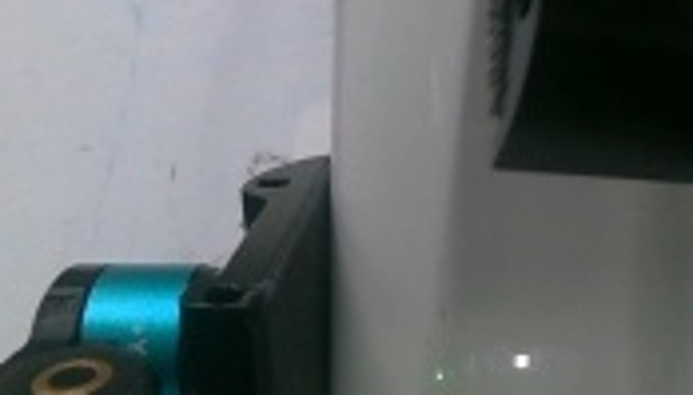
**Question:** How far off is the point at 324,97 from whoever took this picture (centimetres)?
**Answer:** 30.8

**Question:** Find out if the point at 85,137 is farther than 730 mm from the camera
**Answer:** no

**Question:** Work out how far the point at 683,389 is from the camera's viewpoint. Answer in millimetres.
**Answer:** 84

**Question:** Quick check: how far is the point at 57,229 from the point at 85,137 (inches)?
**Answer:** 1.4

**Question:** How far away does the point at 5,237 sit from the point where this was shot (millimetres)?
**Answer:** 324

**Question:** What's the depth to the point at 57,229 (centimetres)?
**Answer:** 31.9

